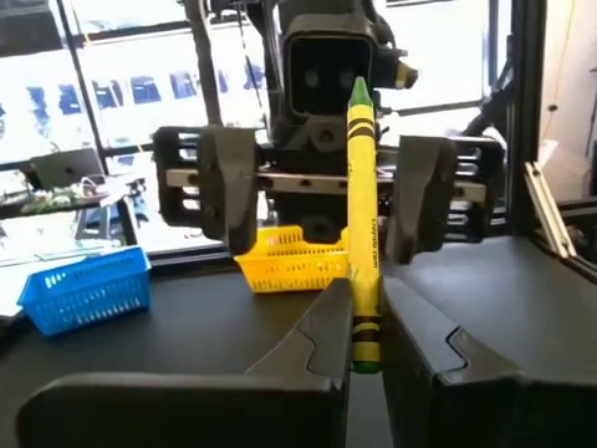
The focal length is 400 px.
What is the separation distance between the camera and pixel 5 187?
2135 millimetres

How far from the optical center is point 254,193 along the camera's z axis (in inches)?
7.40

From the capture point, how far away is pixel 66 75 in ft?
9.573

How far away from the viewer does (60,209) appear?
1824mm

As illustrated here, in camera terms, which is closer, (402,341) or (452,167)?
(402,341)

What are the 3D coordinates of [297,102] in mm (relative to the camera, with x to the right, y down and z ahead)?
(0, -63, 209)

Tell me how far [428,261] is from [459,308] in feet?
0.426

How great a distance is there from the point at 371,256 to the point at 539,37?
24.06 inches

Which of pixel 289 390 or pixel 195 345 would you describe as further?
pixel 195 345

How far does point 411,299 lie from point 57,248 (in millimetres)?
3646

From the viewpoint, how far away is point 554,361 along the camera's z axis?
13.68 inches

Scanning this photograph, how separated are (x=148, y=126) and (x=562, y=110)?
10.024ft

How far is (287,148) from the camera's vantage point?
8.19 inches

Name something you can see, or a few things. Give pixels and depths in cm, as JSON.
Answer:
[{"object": "yellow-green crayon", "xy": [360, 213], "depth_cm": 11.1}]

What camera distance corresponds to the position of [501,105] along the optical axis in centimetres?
58.1

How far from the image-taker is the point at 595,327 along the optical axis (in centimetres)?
38.3

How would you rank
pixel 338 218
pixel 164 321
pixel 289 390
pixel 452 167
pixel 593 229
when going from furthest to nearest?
pixel 593 229 > pixel 164 321 > pixel 338 218 > pixel 452 167 > pixel 289 390

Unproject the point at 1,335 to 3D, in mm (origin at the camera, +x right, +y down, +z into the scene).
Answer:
(-366, 137, 497)
